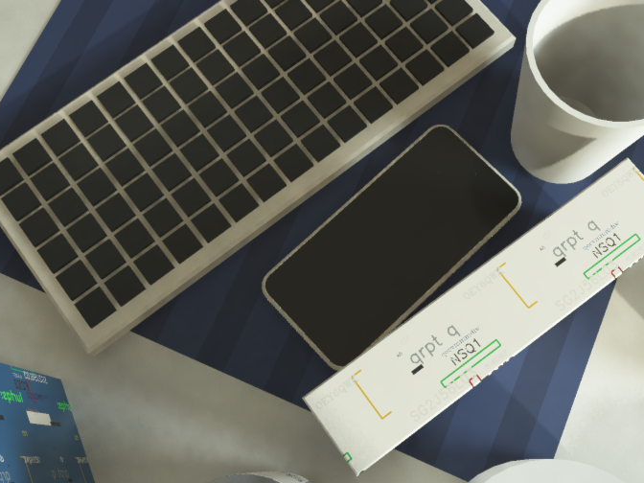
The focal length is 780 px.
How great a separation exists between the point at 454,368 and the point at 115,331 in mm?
192

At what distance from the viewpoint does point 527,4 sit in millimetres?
478

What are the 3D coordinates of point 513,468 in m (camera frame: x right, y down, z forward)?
(0.088, 0.105, 0.360)

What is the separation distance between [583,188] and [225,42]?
0.737 feet

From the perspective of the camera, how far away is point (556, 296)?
33.2 centimetres

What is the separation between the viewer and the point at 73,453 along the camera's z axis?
0.401m

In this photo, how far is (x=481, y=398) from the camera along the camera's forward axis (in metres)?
0.416

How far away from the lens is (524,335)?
32.9 centimetres

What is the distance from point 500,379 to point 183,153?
0.215 metres

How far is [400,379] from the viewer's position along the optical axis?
0.326m

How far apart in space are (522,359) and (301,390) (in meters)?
0.120

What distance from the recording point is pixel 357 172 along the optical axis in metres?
0.454

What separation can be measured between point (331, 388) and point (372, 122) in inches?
6.96

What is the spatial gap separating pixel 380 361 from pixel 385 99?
0.177m

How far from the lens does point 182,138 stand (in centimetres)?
44.7

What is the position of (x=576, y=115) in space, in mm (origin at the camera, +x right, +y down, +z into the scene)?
(113, -56, 345)

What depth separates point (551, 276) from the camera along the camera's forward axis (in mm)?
335

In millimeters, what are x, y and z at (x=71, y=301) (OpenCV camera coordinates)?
(-135, 32, 427)
